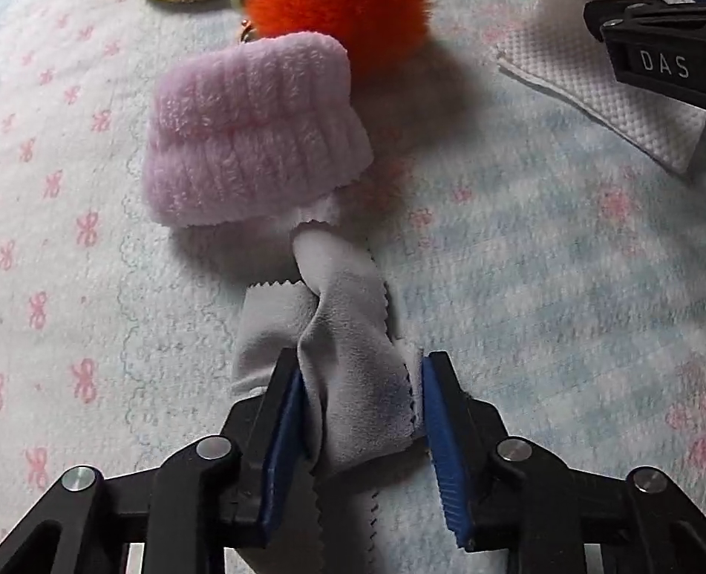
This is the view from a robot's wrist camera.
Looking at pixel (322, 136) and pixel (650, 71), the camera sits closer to pixel (650, 71).
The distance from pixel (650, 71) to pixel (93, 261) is 0.191 m.
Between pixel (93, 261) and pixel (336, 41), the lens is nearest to pixel (336, 41).
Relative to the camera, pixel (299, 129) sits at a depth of 0.122 m.
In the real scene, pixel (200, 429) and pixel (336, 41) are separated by 0.124 m, point to point.
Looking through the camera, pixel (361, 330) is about 0.118 m away.
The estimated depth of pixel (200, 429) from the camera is 0.125 m.
